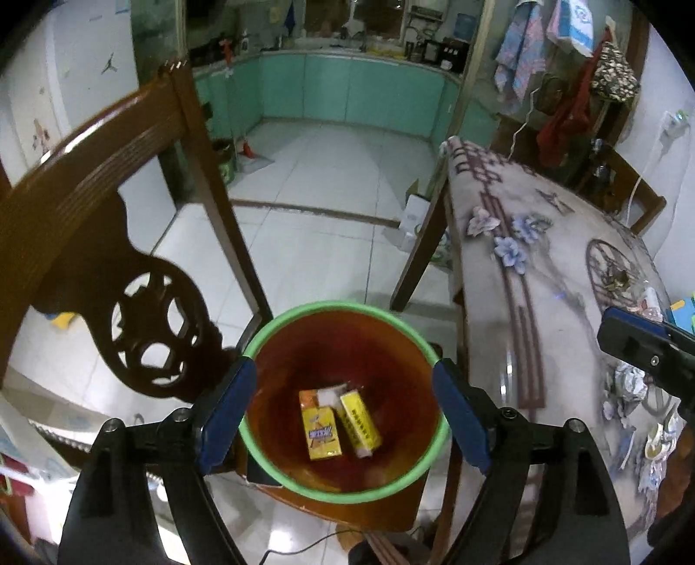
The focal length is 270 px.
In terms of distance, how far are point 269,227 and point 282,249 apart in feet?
0.58

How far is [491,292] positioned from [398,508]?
43.4cm

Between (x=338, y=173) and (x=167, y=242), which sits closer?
(x=167, y=242)

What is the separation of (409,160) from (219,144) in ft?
4.64

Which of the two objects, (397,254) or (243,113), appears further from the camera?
(243,113)

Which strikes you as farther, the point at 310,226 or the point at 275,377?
the point at 310,226

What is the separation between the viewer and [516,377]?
21.4 cm

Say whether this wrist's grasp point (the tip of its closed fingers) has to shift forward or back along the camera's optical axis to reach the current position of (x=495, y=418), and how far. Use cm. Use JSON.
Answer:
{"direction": "back", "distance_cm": 6.4}

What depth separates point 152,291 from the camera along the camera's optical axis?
24.2 centimetres

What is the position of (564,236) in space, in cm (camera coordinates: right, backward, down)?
(42.1, -37.0, -9.4)

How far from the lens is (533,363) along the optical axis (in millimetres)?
223

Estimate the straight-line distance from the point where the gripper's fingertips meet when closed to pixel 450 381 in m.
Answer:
0.06

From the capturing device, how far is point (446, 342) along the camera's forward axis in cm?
103.6

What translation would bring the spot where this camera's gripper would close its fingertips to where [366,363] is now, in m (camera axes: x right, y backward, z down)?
(0.040, -0.306, 0.095)

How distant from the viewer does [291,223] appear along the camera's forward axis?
4.457 ft

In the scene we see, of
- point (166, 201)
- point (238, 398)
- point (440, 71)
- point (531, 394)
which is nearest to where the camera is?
point (238, 398)

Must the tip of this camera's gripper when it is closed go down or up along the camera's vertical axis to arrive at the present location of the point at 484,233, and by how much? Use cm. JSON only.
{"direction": "up", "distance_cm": 10.9}

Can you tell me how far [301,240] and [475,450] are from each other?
4.211ft

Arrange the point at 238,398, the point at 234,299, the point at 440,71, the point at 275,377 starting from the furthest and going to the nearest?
the point at 440,71 → the point at 234,299 → the point at 275,377 → the point at 238,398

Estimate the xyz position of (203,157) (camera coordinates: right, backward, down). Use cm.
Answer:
(-16.7, -26.2, -15.3)

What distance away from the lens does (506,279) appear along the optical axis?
0.29 m

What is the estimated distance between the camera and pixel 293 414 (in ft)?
1.42

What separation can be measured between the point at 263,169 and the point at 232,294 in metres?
1.01

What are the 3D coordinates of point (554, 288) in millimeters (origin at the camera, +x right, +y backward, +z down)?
(299, -289, 3)

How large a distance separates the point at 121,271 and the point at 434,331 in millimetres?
1073

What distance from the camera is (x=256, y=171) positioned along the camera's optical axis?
1644 millimetres

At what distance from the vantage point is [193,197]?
1405 millimetres
